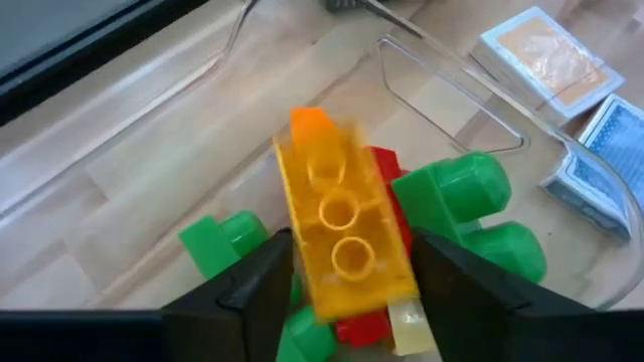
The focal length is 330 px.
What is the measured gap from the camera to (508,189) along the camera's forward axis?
0.442ft

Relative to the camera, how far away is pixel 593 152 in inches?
8.37

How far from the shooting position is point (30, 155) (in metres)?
0.215

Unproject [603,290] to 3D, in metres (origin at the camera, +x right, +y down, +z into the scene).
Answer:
(0.170, 0.065, 0.198)

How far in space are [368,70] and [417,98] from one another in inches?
1.70

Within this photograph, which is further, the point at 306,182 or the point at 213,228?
the point at 213,228

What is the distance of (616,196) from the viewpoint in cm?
20.2

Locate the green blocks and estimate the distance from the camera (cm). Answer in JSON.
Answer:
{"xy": [465, 196], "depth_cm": 13.1}

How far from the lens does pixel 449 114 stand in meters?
0.242

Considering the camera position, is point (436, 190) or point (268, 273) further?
point (436, 190)

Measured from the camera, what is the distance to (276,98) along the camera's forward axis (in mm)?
240

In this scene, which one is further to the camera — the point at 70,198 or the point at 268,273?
the point at 70,198

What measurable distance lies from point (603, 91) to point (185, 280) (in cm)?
31.2

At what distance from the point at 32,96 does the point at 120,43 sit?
0.227ft

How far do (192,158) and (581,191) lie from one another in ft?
0.824

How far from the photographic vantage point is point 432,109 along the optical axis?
9.56 inches

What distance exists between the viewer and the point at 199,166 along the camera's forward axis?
0.712ft

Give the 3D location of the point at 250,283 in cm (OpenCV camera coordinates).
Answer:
(-1.6, 2.1, 6.9)
